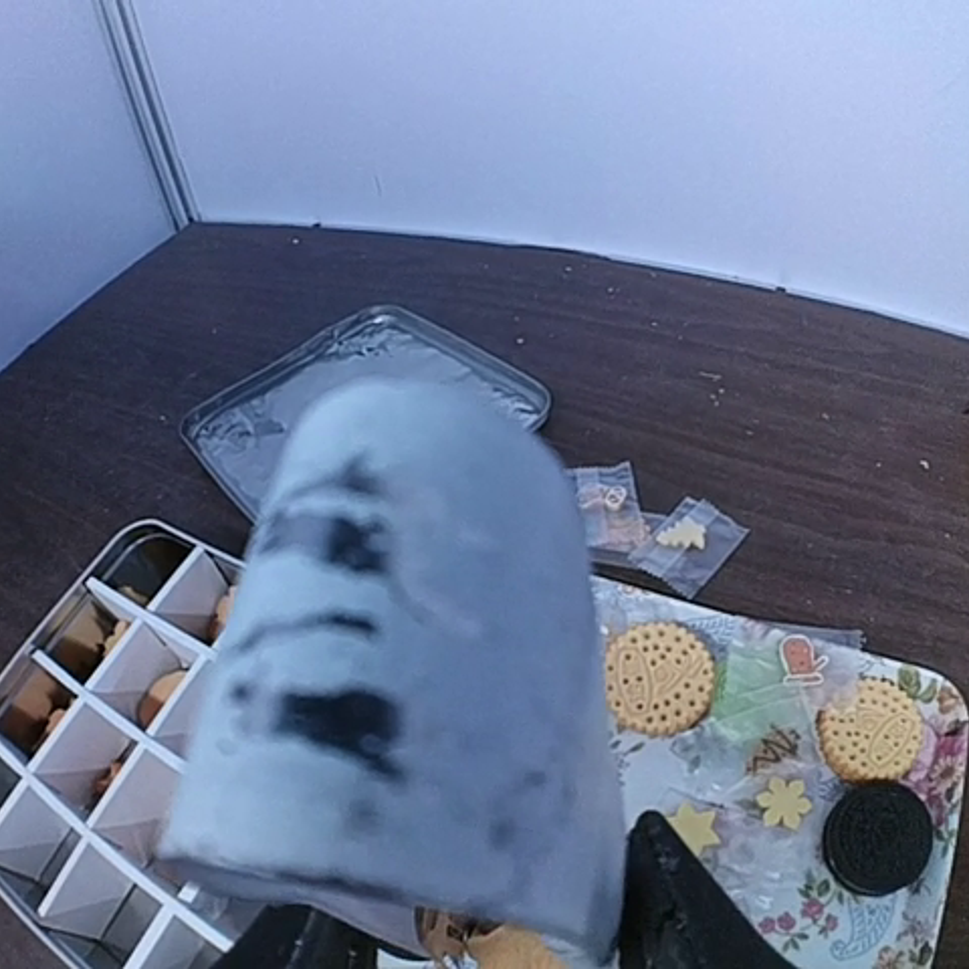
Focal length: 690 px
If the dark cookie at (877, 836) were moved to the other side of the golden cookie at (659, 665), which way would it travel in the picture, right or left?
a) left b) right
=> a
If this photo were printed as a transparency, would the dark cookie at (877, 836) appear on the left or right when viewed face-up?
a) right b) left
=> a
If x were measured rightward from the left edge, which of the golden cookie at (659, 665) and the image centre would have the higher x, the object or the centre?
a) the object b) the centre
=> a
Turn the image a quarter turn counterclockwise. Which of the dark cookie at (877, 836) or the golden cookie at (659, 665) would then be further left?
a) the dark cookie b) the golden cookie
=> b
